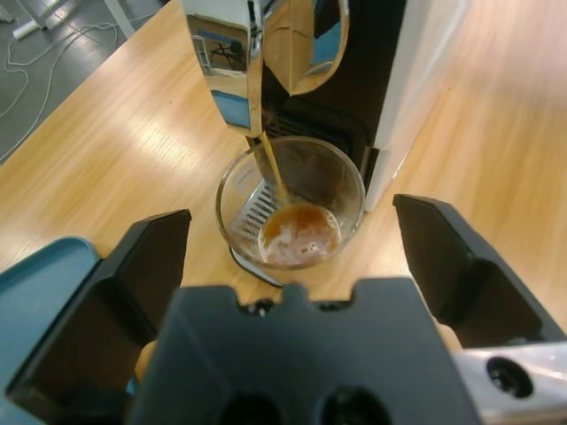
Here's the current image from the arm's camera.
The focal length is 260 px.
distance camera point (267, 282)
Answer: Approximately 20.1 cm.
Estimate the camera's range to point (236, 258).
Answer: Approximately 20.9 cm.
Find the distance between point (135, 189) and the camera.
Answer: Approximately 27.4 cm.
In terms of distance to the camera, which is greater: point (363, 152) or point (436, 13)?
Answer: Point (363, 152).
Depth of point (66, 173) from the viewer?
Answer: Approximately 29.3 cm.
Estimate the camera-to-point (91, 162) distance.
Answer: Approximately 29.5 cm.
